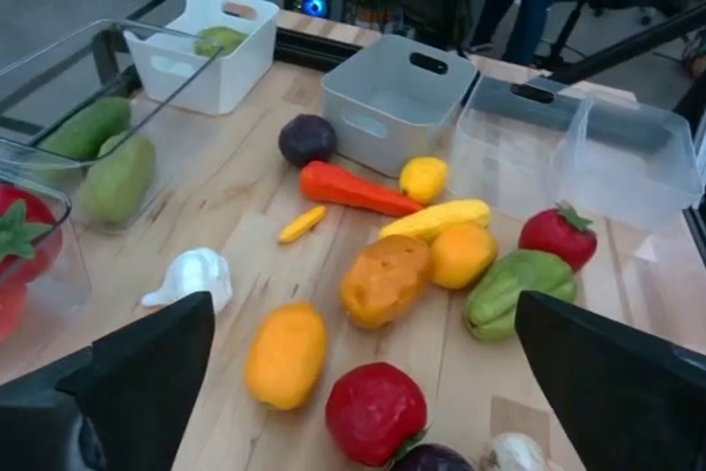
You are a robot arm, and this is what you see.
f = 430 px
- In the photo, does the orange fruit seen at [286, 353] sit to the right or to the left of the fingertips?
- left
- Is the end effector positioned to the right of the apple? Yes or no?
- no
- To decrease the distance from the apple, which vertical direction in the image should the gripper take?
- down
